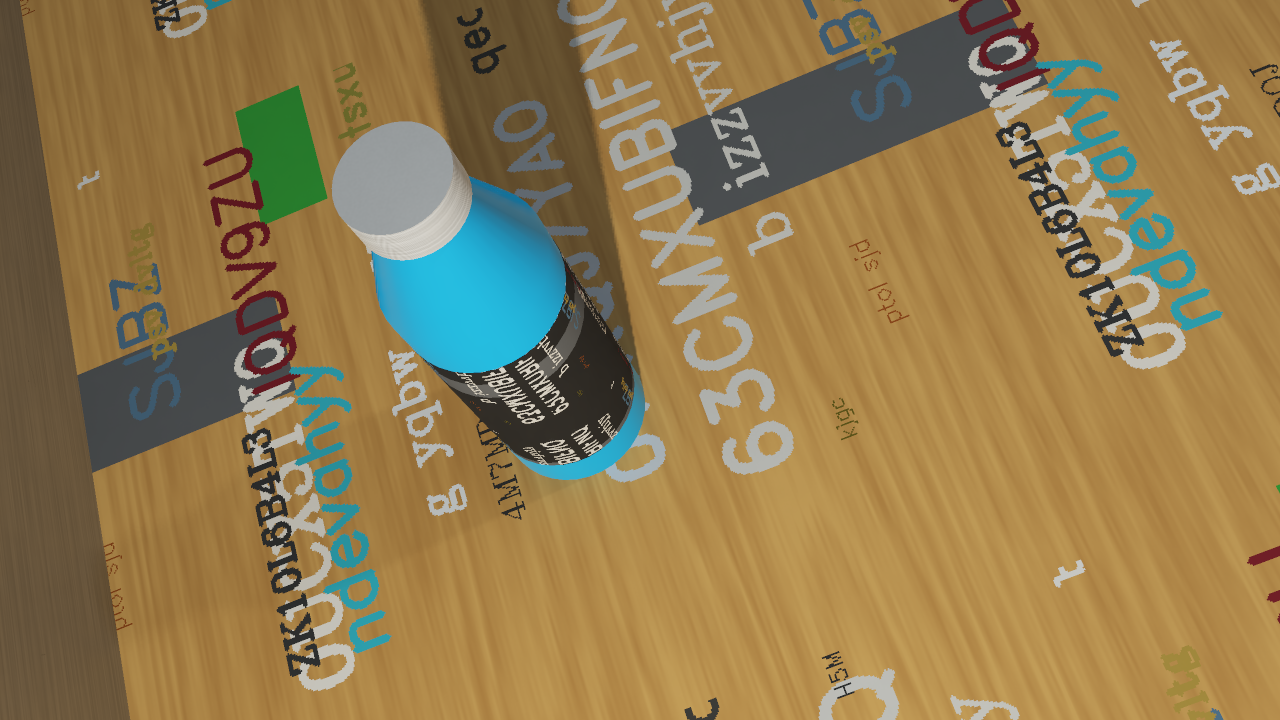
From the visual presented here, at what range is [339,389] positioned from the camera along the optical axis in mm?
499

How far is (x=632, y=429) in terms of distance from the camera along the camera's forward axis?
1.512 feet

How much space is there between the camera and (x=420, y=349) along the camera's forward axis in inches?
14.86

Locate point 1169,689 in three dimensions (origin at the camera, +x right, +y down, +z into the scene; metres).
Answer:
(0.145, 0.090, 0.401)

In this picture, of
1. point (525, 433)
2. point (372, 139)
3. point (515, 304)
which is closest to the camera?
point (372, 139)

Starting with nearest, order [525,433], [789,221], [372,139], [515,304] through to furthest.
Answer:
[372,139] < [515,304] < [525,433] < [789,221]

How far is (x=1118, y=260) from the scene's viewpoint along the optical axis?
45.1 cm

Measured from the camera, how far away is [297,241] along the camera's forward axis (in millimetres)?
527

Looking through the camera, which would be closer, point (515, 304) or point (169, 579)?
point (515, 304)

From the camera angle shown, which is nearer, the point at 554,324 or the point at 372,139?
the point at 372,139

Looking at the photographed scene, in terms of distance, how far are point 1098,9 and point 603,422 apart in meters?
0.218

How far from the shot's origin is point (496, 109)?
1.735 feet

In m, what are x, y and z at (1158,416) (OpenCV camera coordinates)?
(0.153, 0.017, 0.430)

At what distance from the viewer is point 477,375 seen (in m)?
0.386

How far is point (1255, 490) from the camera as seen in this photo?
1.363 ft

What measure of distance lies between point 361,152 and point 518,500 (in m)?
0.159

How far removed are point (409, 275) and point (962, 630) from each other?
19.0 centimetres

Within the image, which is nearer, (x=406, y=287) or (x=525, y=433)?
(x=406, y=287)

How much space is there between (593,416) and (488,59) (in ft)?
0.562

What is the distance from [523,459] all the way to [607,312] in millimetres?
60

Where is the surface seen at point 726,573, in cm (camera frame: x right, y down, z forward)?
(2.6, 6.5, 44.2)

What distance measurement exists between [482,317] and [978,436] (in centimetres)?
16.4

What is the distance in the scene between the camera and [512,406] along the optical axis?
1.333ft
